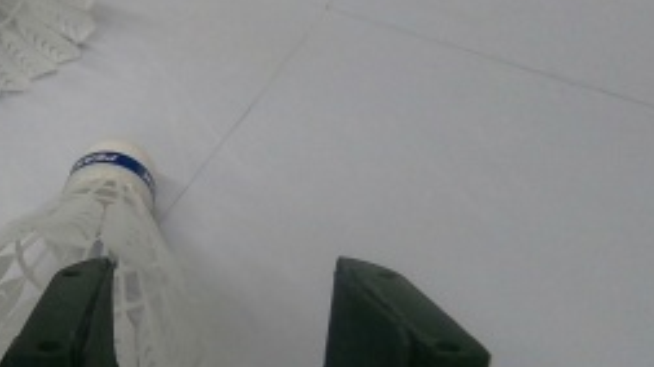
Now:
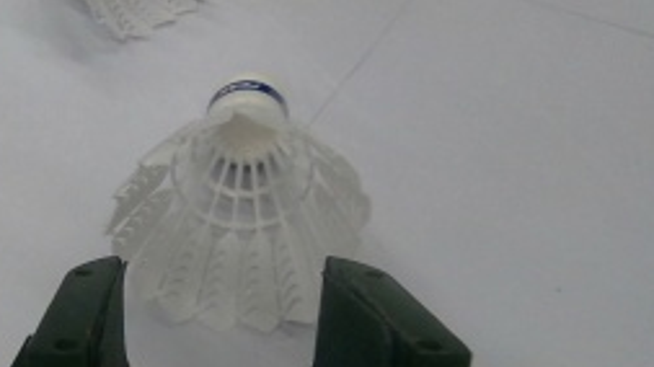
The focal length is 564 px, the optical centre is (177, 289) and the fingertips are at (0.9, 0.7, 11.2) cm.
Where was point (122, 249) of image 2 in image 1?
out of view
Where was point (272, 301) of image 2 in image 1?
out of view
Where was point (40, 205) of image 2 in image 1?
out of view
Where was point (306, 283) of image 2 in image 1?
out of view
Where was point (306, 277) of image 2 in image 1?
out of view
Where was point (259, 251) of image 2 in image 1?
[122, 338]
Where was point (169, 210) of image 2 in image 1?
[20, 299]
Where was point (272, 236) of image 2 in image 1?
[136, 320]
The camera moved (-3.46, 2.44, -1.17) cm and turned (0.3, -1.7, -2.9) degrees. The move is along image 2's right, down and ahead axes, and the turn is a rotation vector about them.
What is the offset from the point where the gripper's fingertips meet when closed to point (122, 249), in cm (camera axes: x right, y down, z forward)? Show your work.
In image 1: out of view, so can't triangulate
Depth ≈ 16.2 cm
Right of the camera = (x - centre x) * depth / focal length = (122 - 177) * 16.2 / 564 = -1.6 cm
Down from the camera = (y - centre y) * depth / focal length = (249 - 289) * 16.2 / 564 = -1.1 cm
From the fingertips = (right, down, depth) - fingertips = (-1.6, -1.1, 16.2) - (0.9, 0.7, 11.2) = (-2.5, -1.8, 5.0) cm
Between the fingers? no
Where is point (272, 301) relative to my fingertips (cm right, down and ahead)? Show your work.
In image 1: out of view, so can't triangulate
Depth ≈ 15.6 cm
Right of the camera = (x - centre x) * depth / focal length = (272 - 177) * 15.6 / 564 = 2.6 cm
Down from the camera = (y - centre y) * depth / focal length = (301 - 289) * 15.6 / 564 = 0.3 cm
From the fingertips = (right, down, depth) - fingertips = (2.6, 0.3, 15.6) - (0.9, 0.7, 11.2) = (1.7, -0.4, 4.4) cm
Between the fingers? no
